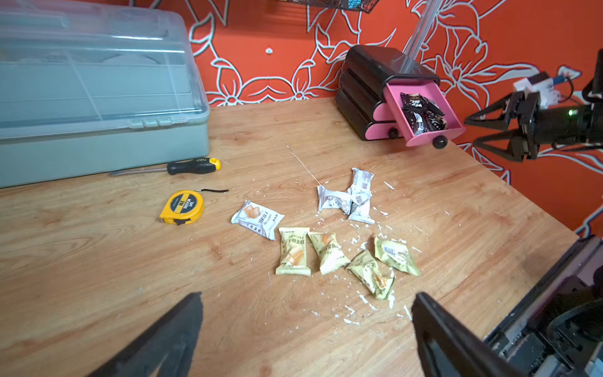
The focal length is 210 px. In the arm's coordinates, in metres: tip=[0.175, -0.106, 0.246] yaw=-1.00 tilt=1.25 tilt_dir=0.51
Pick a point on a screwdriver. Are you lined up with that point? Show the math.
Screwdriver: pixel (198, 165)
Where the gripper would land if it went straight down: (271, 367)
Error right in the picture ≈ -0.180 m
Error up in the picture ≈ 0.290 m
Picture right, in the arm's axes = (cos(yaw), sin(yaw)) = (cos(-1.00), sin(-1.00)) = (0.540, -0.841)
Picture up, in the arm's axes = (-sin(yaw), cos(yaw)) = (0.841, 0.540)
Move = error right * picture right + error up * picture up = -0.180 * (0.540, -0.841) + 0.290 * (0.841, 0.540) = (0.147, 0.308) m
Target = tip + move = (0.175, -0.106) + (0.147, 0.308) = (0.322, 0.202) m
Length of the move = sqrt(0.147^2 + 0.308^2) = 0.341 m
Lined up (within 0.02 m)? 0.341 >= 0.02, so no
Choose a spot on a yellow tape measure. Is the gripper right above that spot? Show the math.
Yellow tape measure: pixel (183, 210)
Where the gripper would land if it went straight down: (271, 367)
Error right in the picture ≈ -0.170 m
Error up in the picture ≈ 0.189 m
Picture right, in the arm's axes = (cos(yaw), sin(yaw)) = (cos(-1.00), sin(-1.00)) = (0.540, -0.841)
Picture up, in the arm's axes = (-sin(yaw), cos(yaw)) = (0.841, 0.540)
Move = error right * picture right + error up * picture up = -0.170 * (0.540, -0.841) + 0.189 * (0.841, 0.540) = (0.067, 0.245) m
Target = tip + move = (0.175, -0.106) + (0.067, 0.245) = (0.242, 0.139) m
Length of the move = sqrt(0.067^2 + 0.245^2) = 0.254 m
Lined up (within 0.02 m)? 0.254 >= 0.02, so no
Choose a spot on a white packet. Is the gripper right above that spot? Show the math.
White packet: pixel (254, 216)
Where the gripper would land if it went straight down: (271, 367)
Error right in the picture ≈ -0.051 m
Error up in the picture ≈ 0.191 m
Picture right, in the arm's axes = (cos(yaw), sin(yaw)) = (cos(-1.00), sin(-1.00)) = (0.540, -0.841)
Picture up, in the arm's axes = (-sin(yaw), cos(yaw)) = (0.841, 0.540)
Move = error right * picture right + error up * picture up = -0.051 * (0.540, -0.841) + 0.191 * (0.841, 0.540) = (0.133, 0.146) m
Target = tip + move = (0.175, -0.106) + (0.133, 0.146) = (0.308, 0.040) m
Length of the move = sqrt(0.133^2 + 0.146^2) = 0.197 m
Lined up (within 0.02 m)? 0.197 >= 0.02, so no
